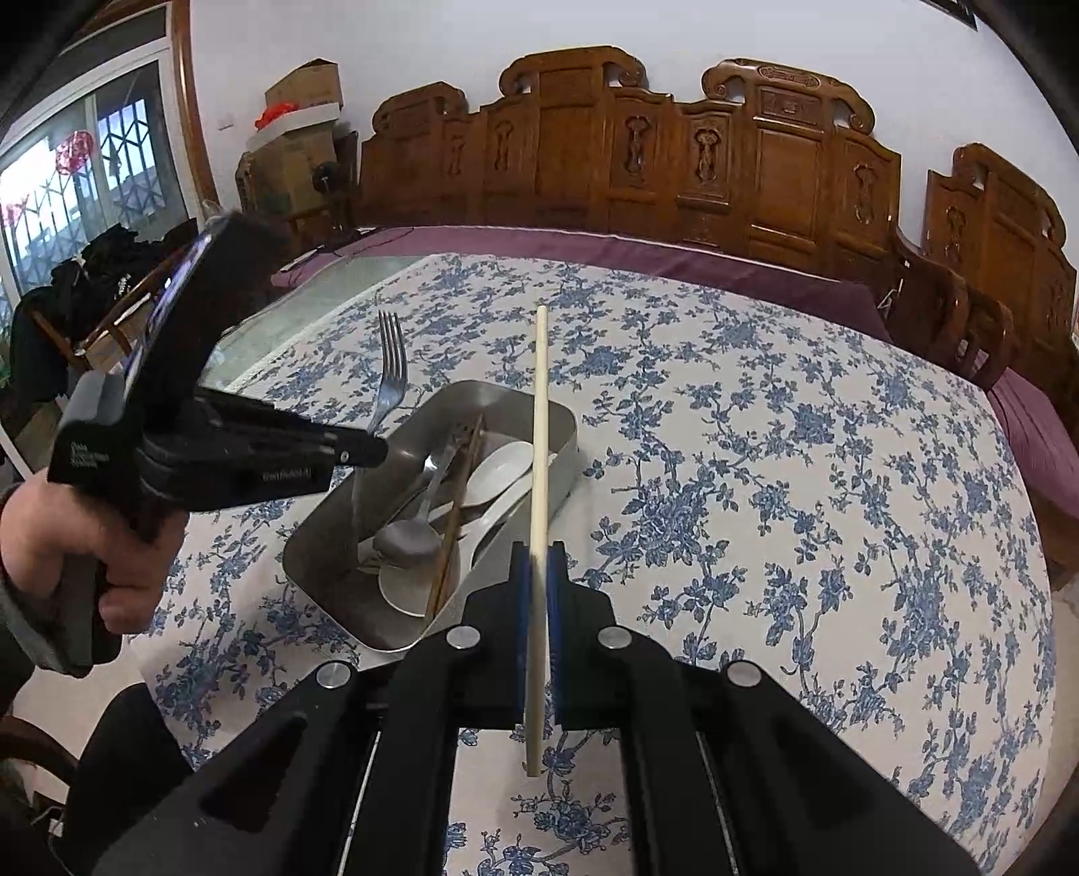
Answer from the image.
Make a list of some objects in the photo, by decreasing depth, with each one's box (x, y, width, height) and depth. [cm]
purple seat cushion: [272, 226, 620, 118]; 76.4 cm
white spoon: [428, 441, 105, 81]; 30.3 cm
metal spoon: [357, 452, 81, 122]; 27.5 cm
metal tray: [283, 381, 298, 285]; 25.2 cm
metal spoon: [374, 431, 87, 137]; 24.9 cm

